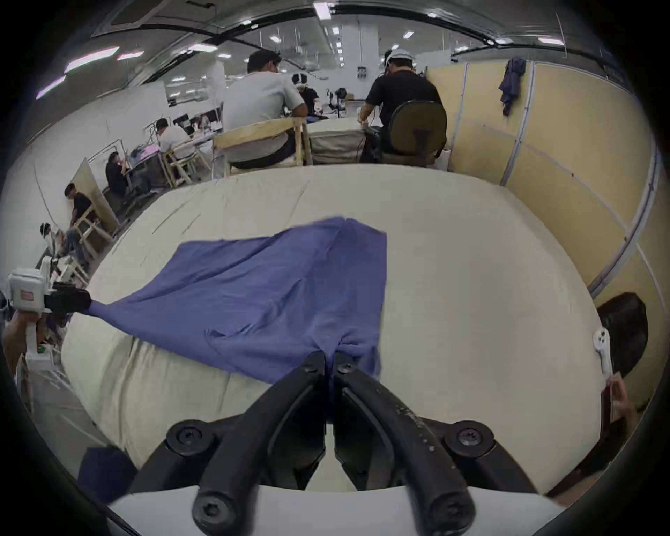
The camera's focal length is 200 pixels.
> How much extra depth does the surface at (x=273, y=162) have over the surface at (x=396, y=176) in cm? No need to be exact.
34
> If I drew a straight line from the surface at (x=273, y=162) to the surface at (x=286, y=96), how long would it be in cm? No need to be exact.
42
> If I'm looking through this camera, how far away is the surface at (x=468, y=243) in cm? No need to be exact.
43
